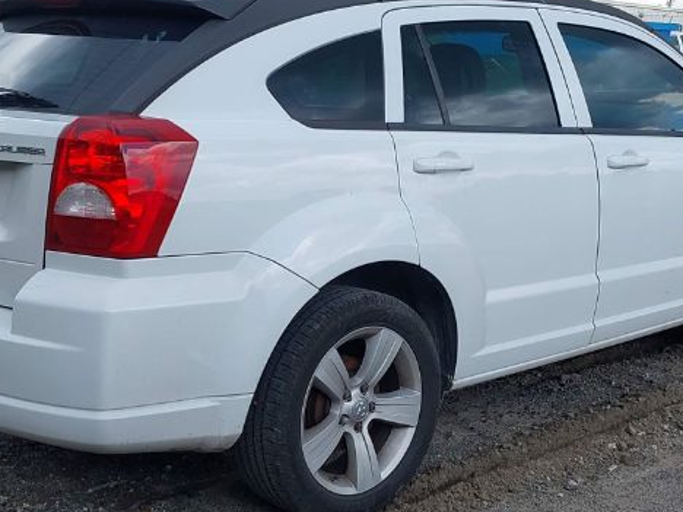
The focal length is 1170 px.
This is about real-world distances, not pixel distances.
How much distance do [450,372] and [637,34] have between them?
1.81m

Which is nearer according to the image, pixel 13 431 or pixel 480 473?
pixel 13 431

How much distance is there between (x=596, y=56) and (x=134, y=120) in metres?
2.20

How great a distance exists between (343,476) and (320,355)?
533 millimetres

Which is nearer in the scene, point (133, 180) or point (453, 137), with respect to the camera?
point (133, 180)

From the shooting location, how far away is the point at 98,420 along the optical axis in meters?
3.32

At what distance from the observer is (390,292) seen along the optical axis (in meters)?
4.00

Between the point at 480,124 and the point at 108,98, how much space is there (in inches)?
54.0

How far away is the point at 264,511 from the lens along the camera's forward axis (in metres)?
3.98

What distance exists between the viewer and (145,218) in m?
3.28

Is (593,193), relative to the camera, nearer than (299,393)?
No

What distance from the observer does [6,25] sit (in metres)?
4.21

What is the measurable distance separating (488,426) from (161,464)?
1.35 meters

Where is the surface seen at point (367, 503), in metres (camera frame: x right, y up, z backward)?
(0.09, -0.82, -3.88)

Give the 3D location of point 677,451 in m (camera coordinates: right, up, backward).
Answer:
(1.32, -0.77, -4.54)

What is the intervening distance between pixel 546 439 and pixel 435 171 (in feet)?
4.48

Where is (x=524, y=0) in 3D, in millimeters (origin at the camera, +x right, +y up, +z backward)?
(723, 1010, -4562)

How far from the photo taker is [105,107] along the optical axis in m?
3.46

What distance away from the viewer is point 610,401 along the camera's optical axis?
16.8 ft

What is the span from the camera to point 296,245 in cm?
352

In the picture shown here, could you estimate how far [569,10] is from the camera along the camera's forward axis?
4.69m
